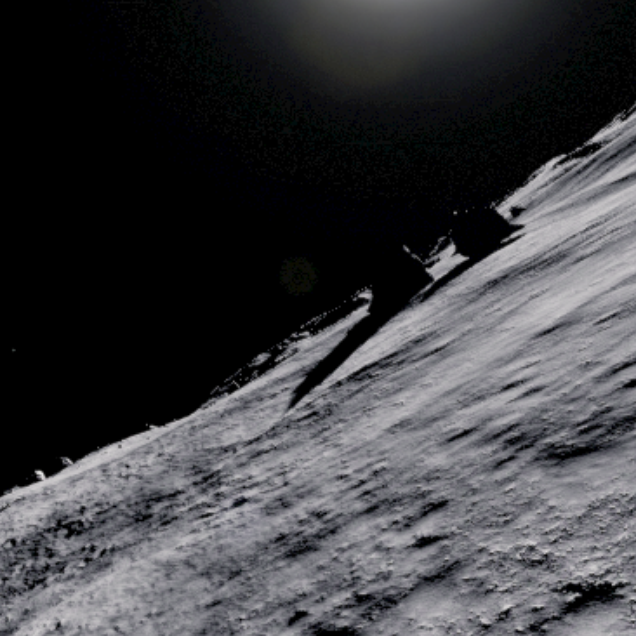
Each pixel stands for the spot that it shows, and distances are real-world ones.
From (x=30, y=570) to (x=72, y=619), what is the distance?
15.5 m

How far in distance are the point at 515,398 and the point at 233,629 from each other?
727 cm

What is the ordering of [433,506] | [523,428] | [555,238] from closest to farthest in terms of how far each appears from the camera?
[433,506]
[523,428]
[555,238]

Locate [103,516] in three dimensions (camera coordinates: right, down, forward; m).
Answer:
(-13.52, 12.62, 32.64)

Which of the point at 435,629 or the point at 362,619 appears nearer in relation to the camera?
the point at 435,629

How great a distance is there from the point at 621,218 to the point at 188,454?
28.8 metres

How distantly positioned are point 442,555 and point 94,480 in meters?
47.1

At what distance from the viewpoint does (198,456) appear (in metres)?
35.9

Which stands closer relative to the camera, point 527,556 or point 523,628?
point 523,628

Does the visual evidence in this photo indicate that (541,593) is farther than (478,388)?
No

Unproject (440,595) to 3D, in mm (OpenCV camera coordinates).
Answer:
(1465, 3391, 6521)

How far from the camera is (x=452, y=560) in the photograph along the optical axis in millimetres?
7130

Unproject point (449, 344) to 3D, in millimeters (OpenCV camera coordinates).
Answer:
(5164, 1277, 22891)

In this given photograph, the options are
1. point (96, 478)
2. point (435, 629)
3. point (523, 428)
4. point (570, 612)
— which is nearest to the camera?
point (570, 612)

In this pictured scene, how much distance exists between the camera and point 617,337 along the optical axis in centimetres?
1146

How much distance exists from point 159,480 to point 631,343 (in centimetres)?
3054

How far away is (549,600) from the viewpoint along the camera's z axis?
209 inches

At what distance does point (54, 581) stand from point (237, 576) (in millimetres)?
18107

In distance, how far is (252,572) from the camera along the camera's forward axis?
11.7 metres

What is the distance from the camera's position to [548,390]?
11.1m

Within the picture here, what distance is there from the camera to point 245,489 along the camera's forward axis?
20.4 meters

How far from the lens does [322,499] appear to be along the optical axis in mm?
13902

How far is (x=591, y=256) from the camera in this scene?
22.0 metres
